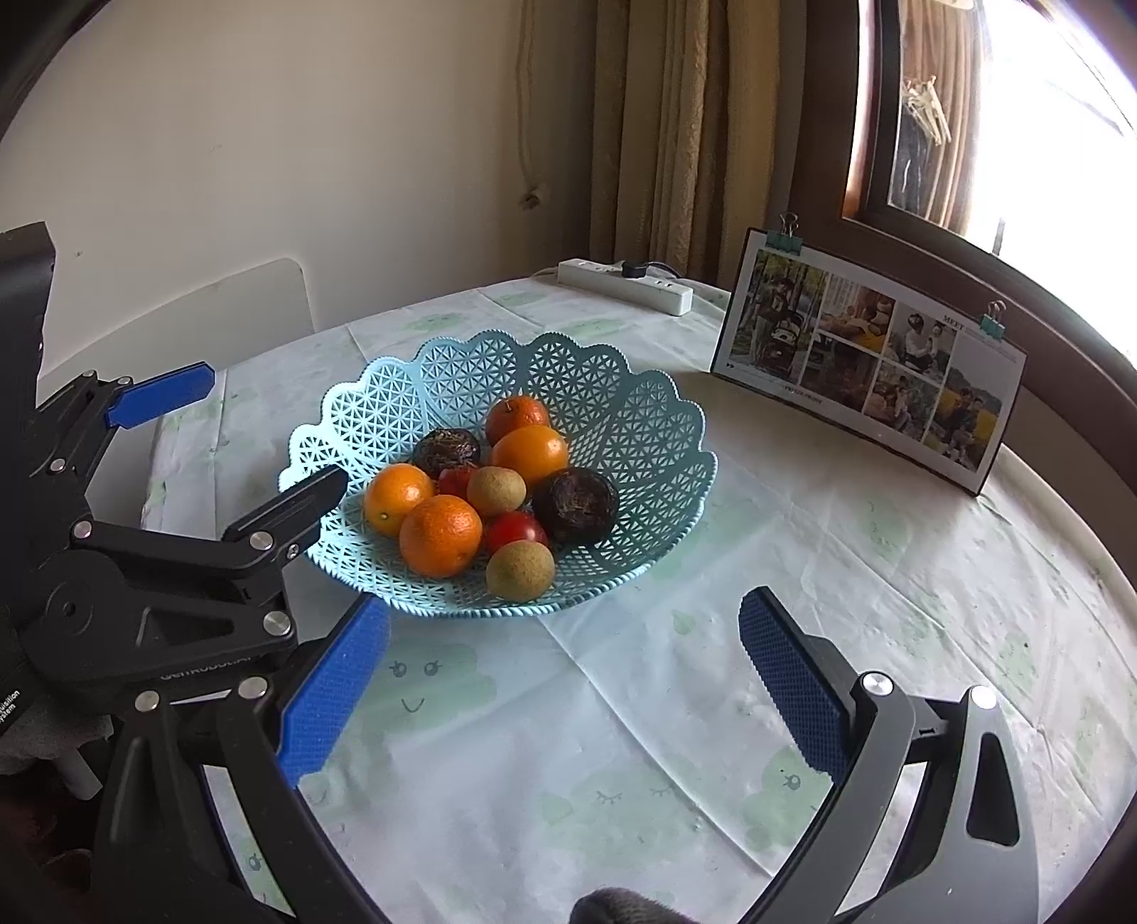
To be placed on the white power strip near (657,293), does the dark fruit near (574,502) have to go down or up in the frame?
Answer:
Up.
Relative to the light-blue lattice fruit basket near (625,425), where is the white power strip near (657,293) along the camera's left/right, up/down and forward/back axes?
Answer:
7.6 centimetres right; 18.7 centimetres up; 22.9 centimetres forward.
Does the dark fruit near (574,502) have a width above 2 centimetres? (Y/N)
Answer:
Y.
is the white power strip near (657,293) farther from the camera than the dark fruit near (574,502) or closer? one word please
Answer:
Farther.
